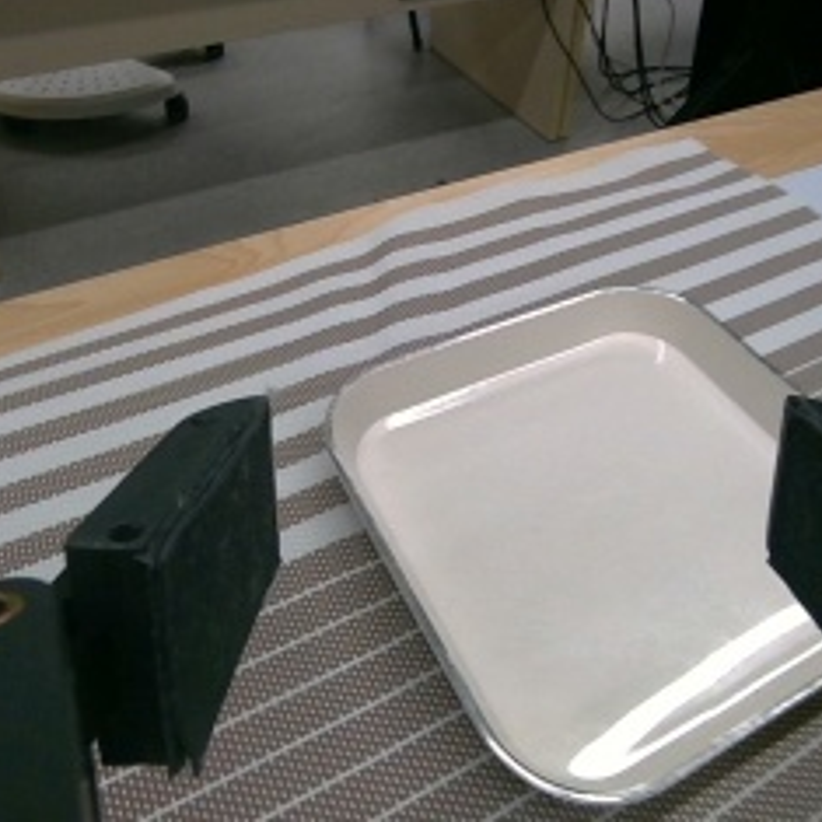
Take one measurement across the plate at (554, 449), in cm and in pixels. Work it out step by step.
Actual size ≈ 15.2 cm
Edge pixels: (512, 324), (723, 746)
Size in the image = √((723 - 512)² + (746 - 324)²) = 472 px
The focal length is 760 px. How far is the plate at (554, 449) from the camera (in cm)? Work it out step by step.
Depth = focal length · actual size / size in the image = 760 · 15.2 / 472 = 24.5 cm
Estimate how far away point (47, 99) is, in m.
1.469
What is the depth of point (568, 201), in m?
0.369
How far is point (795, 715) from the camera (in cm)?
19.8
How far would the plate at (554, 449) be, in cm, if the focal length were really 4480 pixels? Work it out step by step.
Depth = focal length · actual size / size in the image = 4480 · 15.2 / 472 = 144.3 cm
